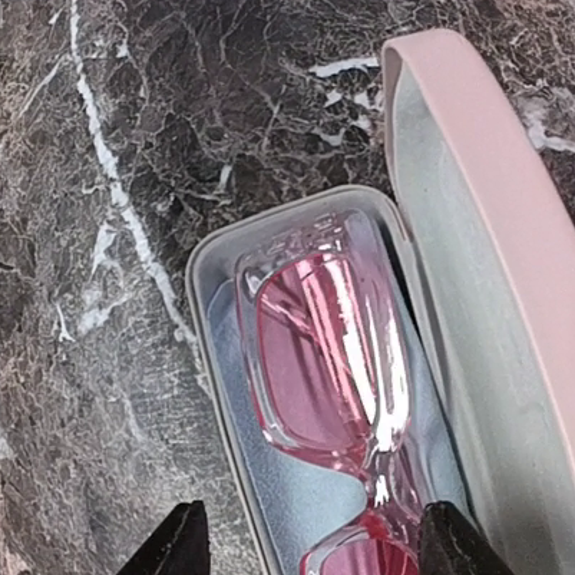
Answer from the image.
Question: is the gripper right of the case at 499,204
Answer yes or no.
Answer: No.

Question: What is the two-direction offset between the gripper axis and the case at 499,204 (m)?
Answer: right 0.028, up 0.067

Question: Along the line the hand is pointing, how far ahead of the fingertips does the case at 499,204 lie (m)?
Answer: 0.005

